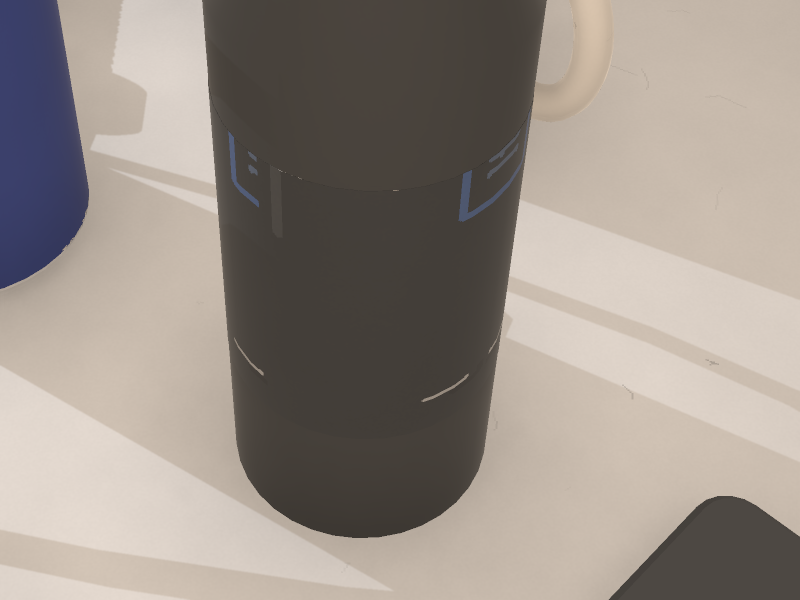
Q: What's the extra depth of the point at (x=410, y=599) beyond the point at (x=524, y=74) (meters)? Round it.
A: 0.08 m
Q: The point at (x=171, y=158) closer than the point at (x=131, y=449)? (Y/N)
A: N
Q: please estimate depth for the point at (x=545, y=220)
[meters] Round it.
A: 0.42 m
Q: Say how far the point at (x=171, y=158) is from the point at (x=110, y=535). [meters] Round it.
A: 0.12 m
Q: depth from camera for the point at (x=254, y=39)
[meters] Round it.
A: 0.25 m
